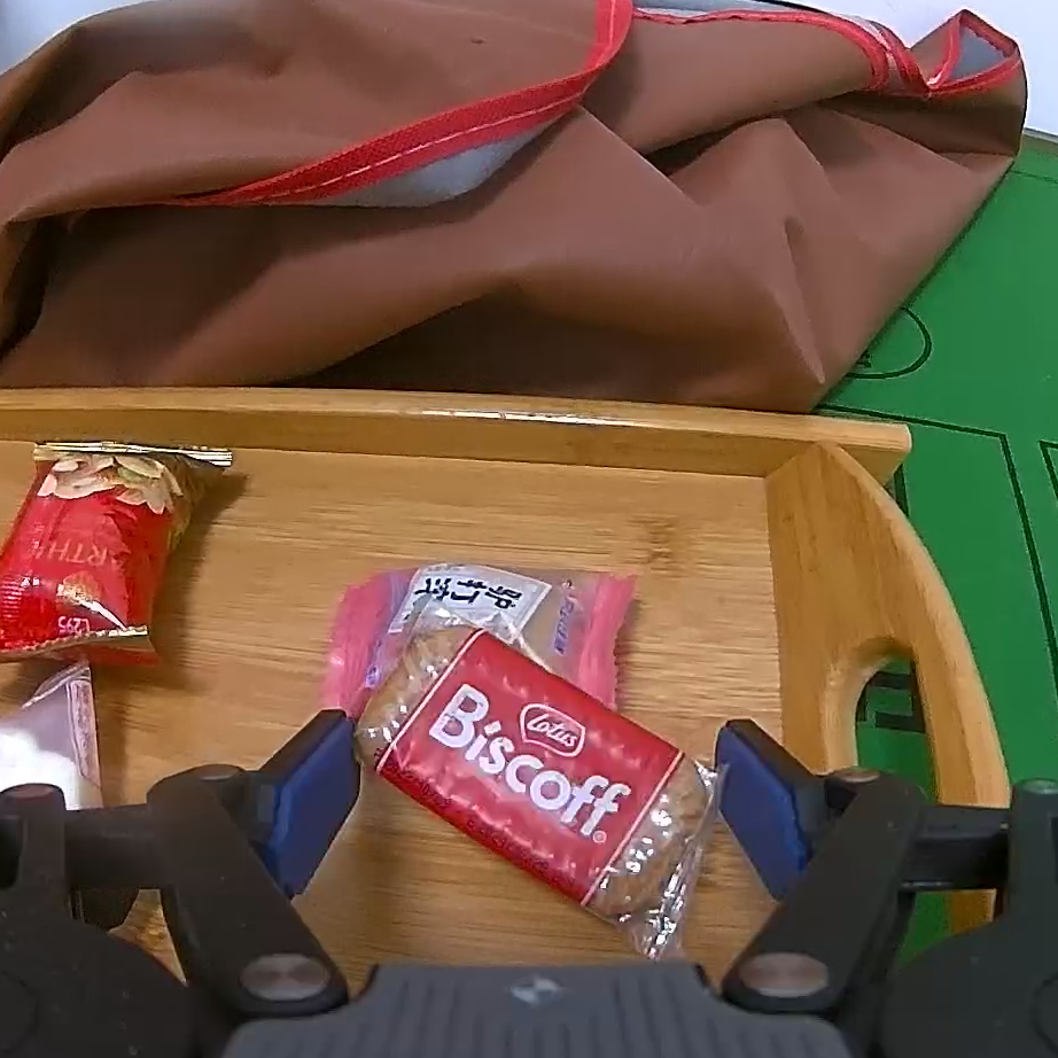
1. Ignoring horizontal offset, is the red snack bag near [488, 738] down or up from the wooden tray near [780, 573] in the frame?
Down
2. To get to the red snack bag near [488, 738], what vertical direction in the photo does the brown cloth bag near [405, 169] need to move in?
Down
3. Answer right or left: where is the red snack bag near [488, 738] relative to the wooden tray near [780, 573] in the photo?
Left
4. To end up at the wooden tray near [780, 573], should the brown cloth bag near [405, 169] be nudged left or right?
Right
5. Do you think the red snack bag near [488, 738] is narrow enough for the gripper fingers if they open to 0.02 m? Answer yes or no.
No
